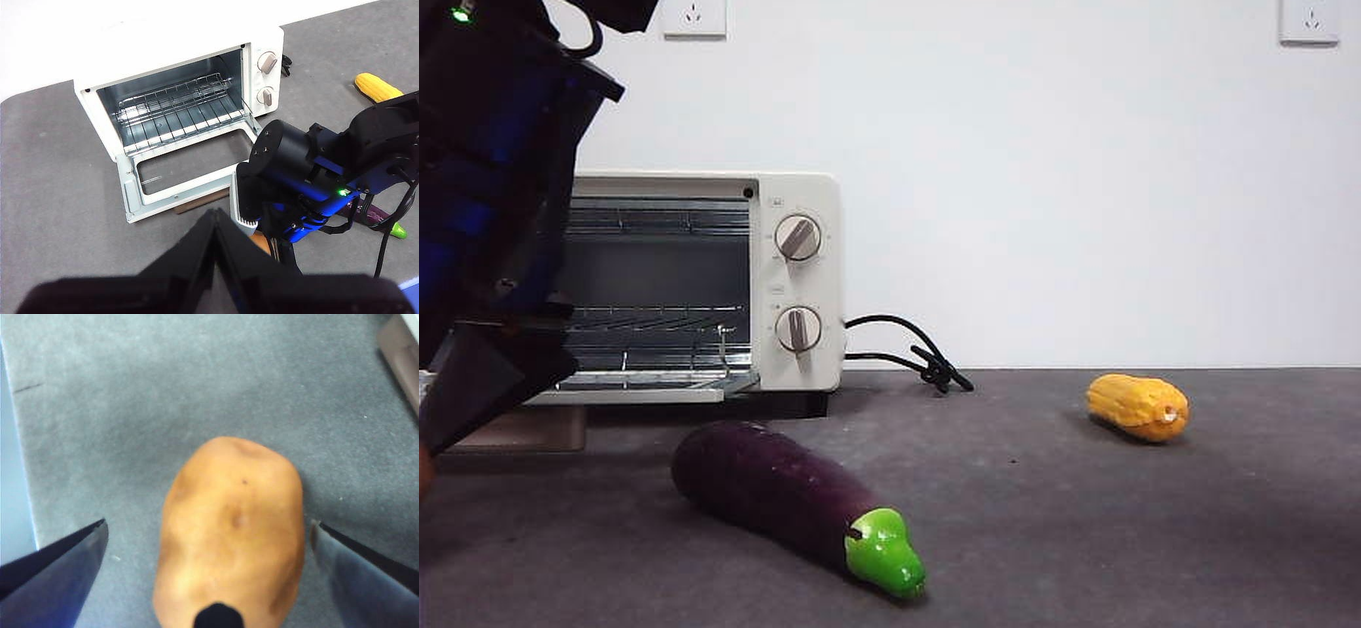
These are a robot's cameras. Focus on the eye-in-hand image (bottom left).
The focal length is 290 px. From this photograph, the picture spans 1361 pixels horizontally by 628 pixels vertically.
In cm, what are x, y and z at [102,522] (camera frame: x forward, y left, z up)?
(12.9, 4.9, -2.3)

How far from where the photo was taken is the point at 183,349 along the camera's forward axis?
18.2 centimetres

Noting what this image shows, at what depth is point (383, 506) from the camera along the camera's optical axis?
153 mm

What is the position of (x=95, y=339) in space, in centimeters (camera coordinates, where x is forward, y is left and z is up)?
(18.9, 7.6, 8.4)

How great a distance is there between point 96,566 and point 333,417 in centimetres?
13.9

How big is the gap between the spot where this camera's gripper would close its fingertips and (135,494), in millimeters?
55

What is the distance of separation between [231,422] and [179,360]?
0.052 m

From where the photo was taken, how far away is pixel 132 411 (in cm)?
17.6

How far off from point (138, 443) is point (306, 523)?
0.103m

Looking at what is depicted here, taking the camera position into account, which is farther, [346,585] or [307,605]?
[307,605]

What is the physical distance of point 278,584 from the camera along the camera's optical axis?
0.338ft

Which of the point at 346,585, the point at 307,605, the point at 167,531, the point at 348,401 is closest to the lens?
the point at 346,585

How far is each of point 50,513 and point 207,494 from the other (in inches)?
4.27

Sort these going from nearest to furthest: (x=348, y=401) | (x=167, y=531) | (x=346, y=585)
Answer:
(x=346, y=585) → (x=167, y=531) → (x=348, y=401)

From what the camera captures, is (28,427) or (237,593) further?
(28,427)

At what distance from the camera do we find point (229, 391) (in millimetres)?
173

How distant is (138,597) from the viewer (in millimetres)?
154

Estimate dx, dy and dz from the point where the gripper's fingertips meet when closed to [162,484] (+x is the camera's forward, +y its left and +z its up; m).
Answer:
(0.031, 0.029, 0.018)

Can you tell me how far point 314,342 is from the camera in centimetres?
17.5

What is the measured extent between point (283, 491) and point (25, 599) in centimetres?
8.2

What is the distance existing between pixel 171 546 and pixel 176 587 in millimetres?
14

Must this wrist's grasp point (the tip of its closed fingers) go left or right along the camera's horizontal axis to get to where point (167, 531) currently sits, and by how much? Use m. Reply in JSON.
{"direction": "left", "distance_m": 0.018}

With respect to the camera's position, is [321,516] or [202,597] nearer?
[202,597]

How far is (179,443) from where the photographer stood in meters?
0.169

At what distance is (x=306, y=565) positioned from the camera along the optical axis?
0.117 meters

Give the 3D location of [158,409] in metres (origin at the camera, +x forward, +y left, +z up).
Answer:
(0.175, 0.033, 0.036)

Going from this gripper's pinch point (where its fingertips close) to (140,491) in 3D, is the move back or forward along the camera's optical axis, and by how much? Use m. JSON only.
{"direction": "forward", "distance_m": 0.031}
